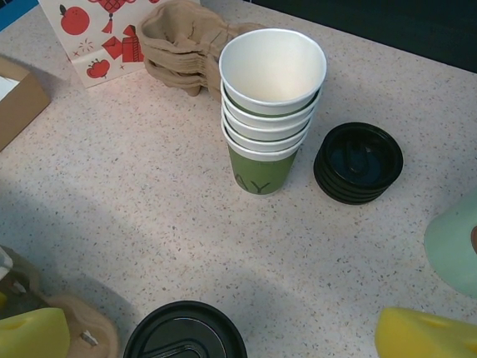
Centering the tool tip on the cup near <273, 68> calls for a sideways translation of 51mm right.
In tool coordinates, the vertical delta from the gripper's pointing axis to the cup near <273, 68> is 51mm up.
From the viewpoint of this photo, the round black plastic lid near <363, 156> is 383mm away.
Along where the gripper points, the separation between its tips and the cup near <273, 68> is 260mm.
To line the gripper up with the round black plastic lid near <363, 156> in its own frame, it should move 171mm right and 47mm down.
